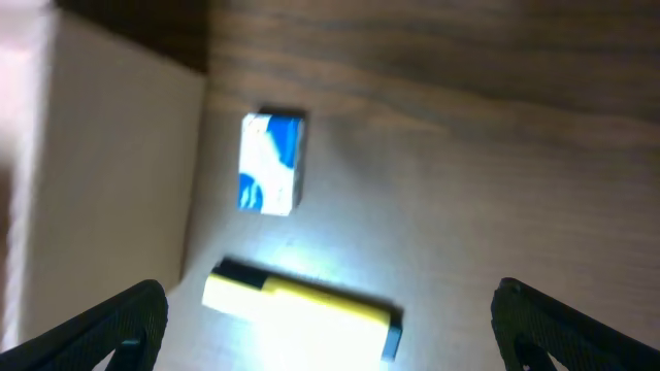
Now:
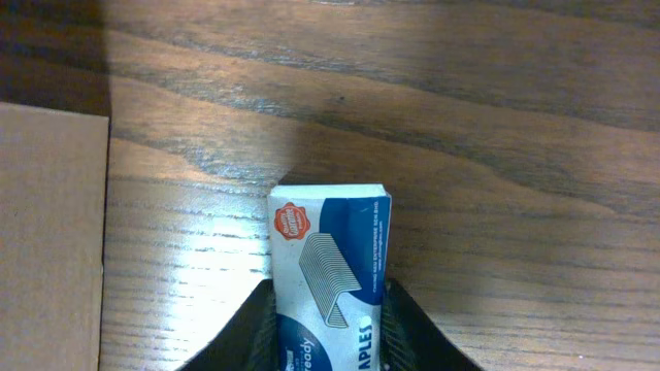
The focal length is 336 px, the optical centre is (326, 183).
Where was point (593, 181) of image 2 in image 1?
[440, 115]
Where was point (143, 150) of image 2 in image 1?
[222, 95]
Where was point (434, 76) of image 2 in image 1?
[364, 62]
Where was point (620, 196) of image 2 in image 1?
[454, 123]
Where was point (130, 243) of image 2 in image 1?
[211, 143]
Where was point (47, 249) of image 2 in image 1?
[181, 133]
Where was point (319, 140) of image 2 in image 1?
[307, 92]
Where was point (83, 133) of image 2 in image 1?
[197, 84]
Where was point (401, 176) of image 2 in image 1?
[347, 111]
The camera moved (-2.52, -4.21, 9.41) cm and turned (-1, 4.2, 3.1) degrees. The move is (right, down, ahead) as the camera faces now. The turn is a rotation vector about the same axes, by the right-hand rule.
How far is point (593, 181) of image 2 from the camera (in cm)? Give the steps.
Same point in image 1: (440, 115)
Lens distortion: small
With the camera's turn undone = (440, 115) rotated by (1, -4.2, -3.1) degrees = (410, 105)
Parallax in x = 410 - 593 = -183 px
Pixels from centre = 410 - 326 = 84 px
Depth = (focal length × move right - pixels from centre × move ahead) / parallax = (336 × (-2.52) - 84 × 9.41) / (-183) = (-846.72 - 790.44) / (-183) = -1637.16 / (-183) = 8.9 cm
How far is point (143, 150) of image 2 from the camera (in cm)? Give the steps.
Same point in image 1: (222, 95)
Lens distortion: small
With the camera's turn undone = (222, 95) rotated by (1, -4.2, -3.1) degrees = (189, 93)
Parallax in y = 93 - 150 = -57 px
Pixels from centre = 93 - 183 = -90 px
Depth = (focal length × move down - pixels from centre × move ahead) / parallax = (336 × (-4.21) - (-90) × 9.41) / (-57) = (-1414.56 - (-846.9)) / (-57) = -567.66 / (-57) = 10.0 cm
